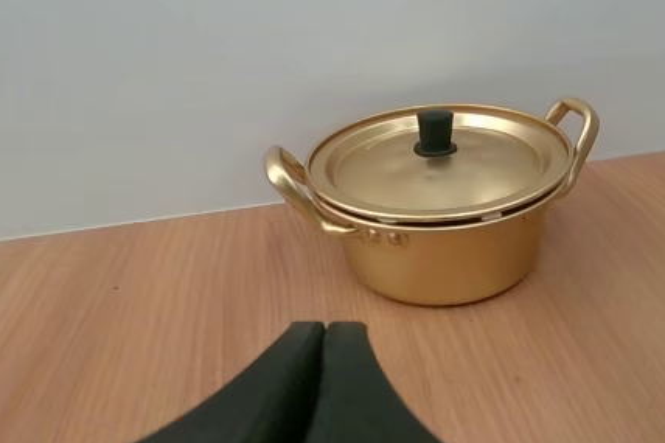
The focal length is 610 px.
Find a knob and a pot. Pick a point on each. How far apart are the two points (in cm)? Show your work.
Knob: pixel (435, 123), depth: about 37.5 cm
Pot: pixel (435, 196), depth: about 34.4 cm
Offset across the image: about 4.5 cm
Depth offset = 37.5 - 34.4 = 3.1 cm
Distance = sqrt(offset across the image^2 + depth offset^2) = sqrt(4.5^2 + 3.1^2) = 5.5 cm
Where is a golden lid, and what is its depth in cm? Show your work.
Location: (452, 162)
Edge pixels: (308, 163), (570, 163)
Size in pixels = 570 - 308 = 262 px
Physical size: about 16.5 cm
Distance from the camera = focal length * physical size / size in pixels = 610 * 16.5 / 262 = 38.4 cm
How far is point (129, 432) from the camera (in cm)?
30.1
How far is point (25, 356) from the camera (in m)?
0.360
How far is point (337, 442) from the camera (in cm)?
7.1
